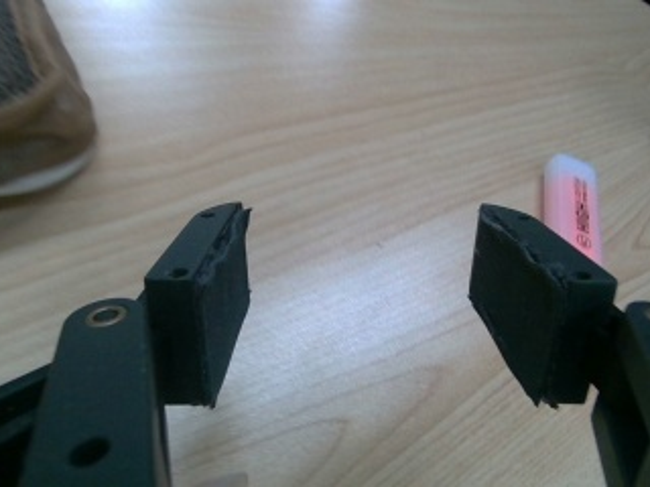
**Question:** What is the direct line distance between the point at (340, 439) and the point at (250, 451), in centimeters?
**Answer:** ~2.7 centimeters

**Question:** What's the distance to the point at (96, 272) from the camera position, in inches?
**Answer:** ~5.8 inches

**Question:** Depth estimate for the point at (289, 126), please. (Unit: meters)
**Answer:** ~0.214 meters

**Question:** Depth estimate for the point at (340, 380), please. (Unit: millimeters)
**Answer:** ~144 millimeters

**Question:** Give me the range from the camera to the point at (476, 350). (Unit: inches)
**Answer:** ~6.4 inches

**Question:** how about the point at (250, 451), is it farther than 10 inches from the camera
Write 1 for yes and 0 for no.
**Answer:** 0

